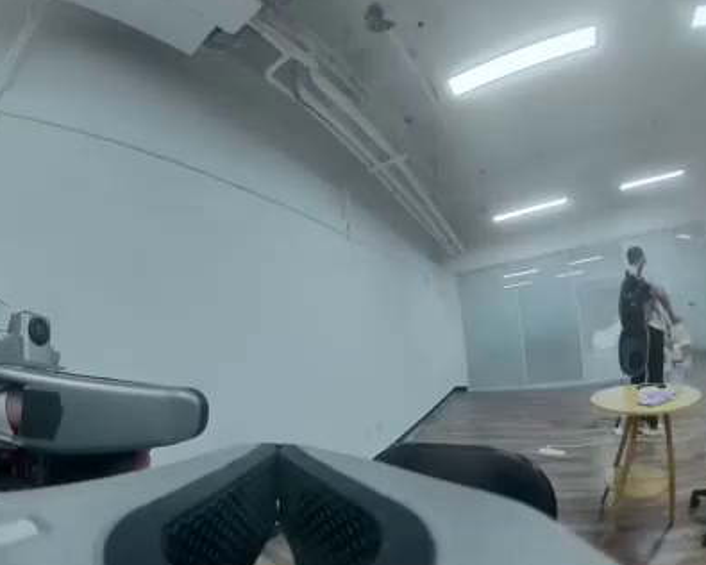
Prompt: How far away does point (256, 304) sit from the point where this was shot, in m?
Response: Depth: 1.40 metres.

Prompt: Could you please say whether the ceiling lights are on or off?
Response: They are on

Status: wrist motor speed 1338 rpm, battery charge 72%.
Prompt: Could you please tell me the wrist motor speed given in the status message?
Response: 1338 rpm

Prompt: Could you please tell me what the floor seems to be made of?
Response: Wood or wood-look planks

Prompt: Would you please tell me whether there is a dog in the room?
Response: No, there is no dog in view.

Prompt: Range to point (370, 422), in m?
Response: Its depth is about 2.19 metres.

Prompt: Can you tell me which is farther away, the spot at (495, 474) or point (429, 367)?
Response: Point (429, 367), by depth.

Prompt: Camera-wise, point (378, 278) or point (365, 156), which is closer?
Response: The nearer one is point (365, 156).

